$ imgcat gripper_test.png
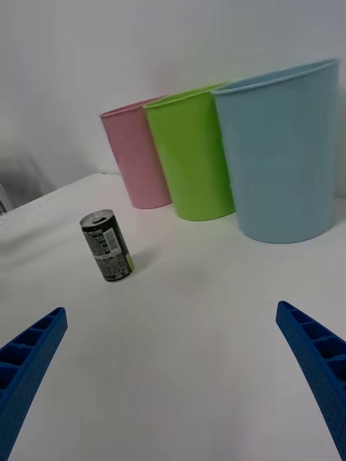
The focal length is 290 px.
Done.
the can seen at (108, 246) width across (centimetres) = 5.1
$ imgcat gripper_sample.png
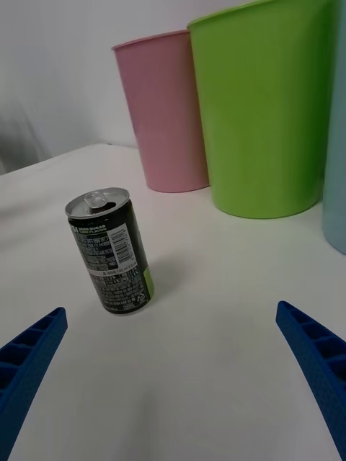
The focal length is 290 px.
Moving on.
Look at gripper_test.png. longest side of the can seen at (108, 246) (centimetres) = 11.2
